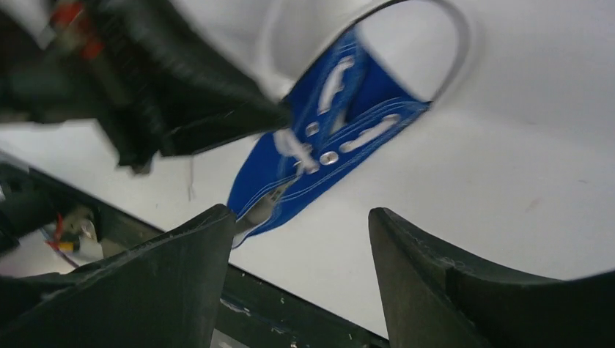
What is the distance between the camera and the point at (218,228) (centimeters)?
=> 12.5 cm.
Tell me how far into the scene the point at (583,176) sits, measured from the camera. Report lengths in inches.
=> 8.9 in.
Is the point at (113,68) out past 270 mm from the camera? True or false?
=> False.
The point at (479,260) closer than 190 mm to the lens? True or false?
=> True.
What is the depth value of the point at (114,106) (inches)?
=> 6.1 in.
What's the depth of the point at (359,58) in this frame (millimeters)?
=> 210 mm.
